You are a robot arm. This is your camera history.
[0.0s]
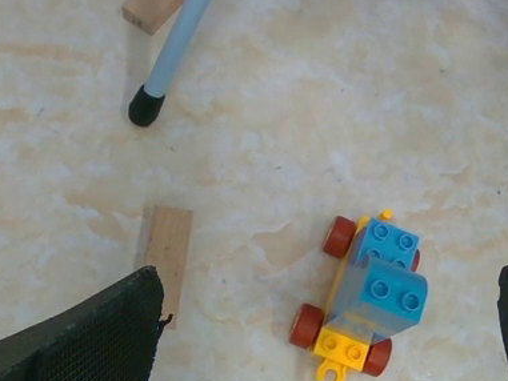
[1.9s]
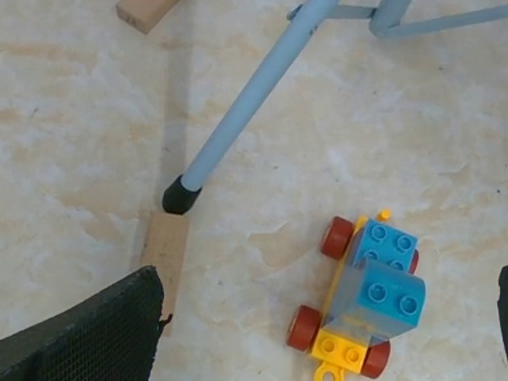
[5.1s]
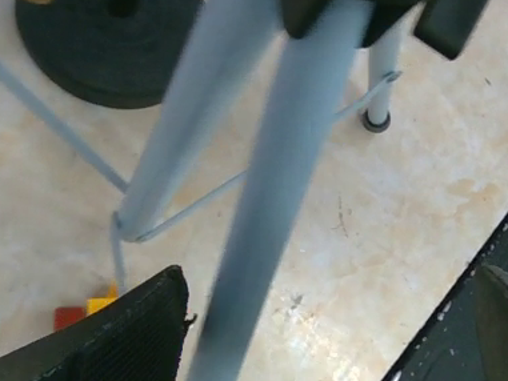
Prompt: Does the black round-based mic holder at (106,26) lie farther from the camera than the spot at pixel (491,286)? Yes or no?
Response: yes

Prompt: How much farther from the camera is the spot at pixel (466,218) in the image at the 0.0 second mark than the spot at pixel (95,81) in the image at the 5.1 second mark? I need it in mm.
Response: 69 millimeters

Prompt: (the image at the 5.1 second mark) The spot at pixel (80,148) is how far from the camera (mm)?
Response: 342 millimeters

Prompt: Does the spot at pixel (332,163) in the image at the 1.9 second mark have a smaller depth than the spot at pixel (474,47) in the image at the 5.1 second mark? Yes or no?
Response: yes

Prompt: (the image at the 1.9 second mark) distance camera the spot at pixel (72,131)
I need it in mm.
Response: 403 millimeters

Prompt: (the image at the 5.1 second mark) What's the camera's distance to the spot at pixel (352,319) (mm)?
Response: 372 millimeters

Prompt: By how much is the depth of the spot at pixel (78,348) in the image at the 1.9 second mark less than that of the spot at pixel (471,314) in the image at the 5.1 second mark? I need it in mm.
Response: 296 millimeters

